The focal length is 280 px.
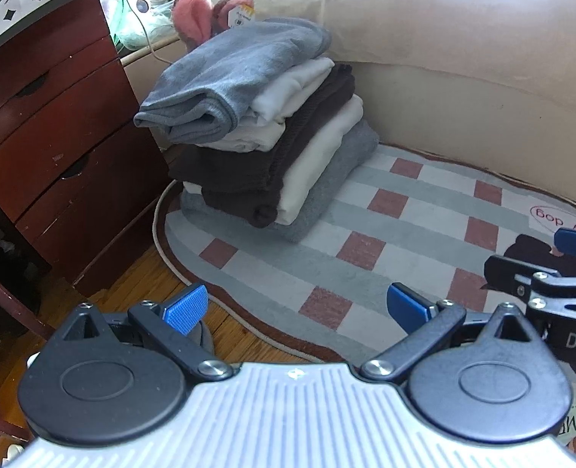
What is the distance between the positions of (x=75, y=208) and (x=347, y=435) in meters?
0.590

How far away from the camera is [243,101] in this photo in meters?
0.321

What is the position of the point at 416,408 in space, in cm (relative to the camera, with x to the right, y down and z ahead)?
(2.7, 3.6, 4.7)

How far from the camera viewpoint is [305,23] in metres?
0.429

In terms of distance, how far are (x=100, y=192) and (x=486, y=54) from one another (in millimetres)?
816

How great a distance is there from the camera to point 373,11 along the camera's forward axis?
17.73 inches

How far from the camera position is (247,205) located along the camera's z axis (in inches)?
16.80

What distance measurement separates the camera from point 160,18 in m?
0.603

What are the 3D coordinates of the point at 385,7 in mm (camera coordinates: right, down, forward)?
(201, -475, 429)

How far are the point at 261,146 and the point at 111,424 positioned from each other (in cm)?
40.6

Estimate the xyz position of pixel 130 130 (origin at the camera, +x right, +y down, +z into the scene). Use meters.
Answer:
(-0.321, -0.211, 0.493)

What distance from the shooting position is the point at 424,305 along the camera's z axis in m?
0.106

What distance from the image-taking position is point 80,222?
18.07 inches

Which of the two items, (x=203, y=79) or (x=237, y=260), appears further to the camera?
(x=237, y=260)

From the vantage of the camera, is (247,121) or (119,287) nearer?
(247,121)

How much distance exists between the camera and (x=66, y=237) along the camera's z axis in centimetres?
44.1

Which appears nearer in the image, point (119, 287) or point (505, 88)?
point (505, 88)

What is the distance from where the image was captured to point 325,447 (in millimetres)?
40

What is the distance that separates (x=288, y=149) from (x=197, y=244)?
274 mm

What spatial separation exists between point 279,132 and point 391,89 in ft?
1.098

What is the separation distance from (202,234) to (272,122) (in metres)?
0.295
